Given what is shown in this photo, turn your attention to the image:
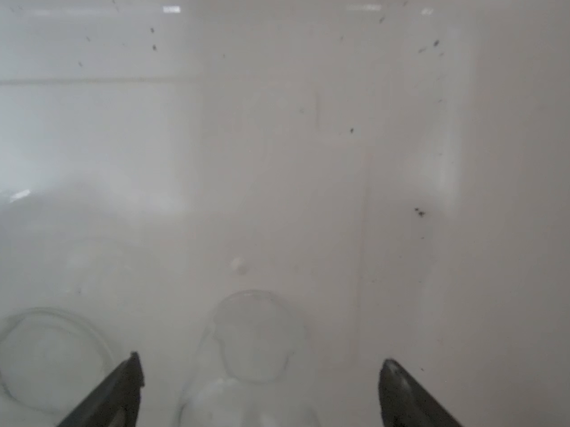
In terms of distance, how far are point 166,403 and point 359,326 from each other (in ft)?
0.31

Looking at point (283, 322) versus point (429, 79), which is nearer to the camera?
point (429, 79)

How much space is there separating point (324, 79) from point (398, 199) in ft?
0.17

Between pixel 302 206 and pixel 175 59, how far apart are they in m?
0.07

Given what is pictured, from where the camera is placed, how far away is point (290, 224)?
0.399 ft

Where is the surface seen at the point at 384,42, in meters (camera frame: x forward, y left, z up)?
(0.107, -0.034, 0.056)

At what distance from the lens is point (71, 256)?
4.64 inches

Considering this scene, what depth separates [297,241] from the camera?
4.88 inches

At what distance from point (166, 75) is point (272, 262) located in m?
0.08

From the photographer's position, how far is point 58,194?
0.364 feet

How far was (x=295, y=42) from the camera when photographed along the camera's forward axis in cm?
10.4

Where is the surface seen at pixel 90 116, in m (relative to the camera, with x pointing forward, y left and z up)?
(0.105, 0.072, 0.033)

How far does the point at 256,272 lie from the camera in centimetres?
12.6

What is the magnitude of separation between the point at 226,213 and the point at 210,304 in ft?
0.13

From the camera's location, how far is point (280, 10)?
10.1 centimetres

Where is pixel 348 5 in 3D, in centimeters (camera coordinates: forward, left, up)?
(10.3, -2.1, 6.6)

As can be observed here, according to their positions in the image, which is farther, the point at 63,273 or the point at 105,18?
the point at 63,273

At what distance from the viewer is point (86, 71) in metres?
0.10

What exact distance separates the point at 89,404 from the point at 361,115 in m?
0.12

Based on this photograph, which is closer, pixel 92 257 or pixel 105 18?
pixel 105 18

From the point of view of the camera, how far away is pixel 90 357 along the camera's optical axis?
0.13 meters
